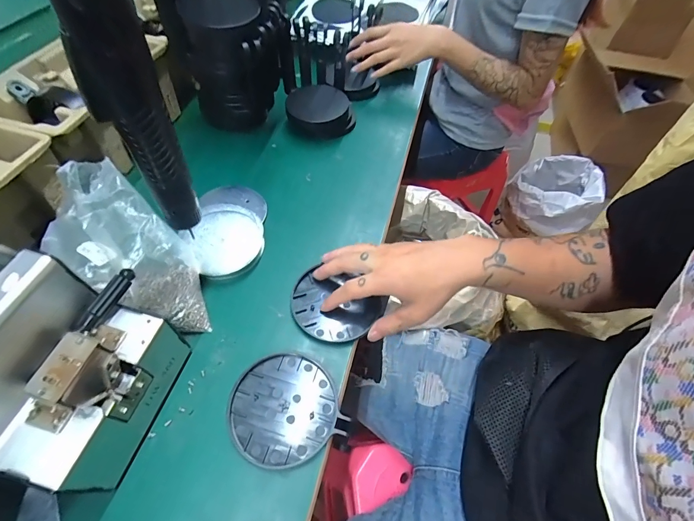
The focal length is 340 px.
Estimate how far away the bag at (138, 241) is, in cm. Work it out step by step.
Opposite edges: (58, 168), (210, 332)
True span ≈ 23.4 cm
Span in pixels = √((210 - 58)² + (332 - 168)²) = 224 px
Distance from the camera = focal length · true span / span in pixels = 340 · 23.4 / 224 = 35.5 cm
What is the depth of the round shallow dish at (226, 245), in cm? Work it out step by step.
Opposite edges: (178, 232), (264, 232)
True span ≈ 10.7 cm
Span in pixels = 264 - 178 = 86 px
Distance from the camera = focal length · true span / span in pixels = 340 · 10.7 / 86 = 42.3 cm
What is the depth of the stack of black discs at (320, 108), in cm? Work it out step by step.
Opposite edges: (285, 112), (353, 112)
True span ≈ 11.2 cm
Span in pixels = 353 - 285 = 68 px
Distance from the camera = focal length · true span / span in pixels = 340 · 11.2 / 68 = 56.0 cm
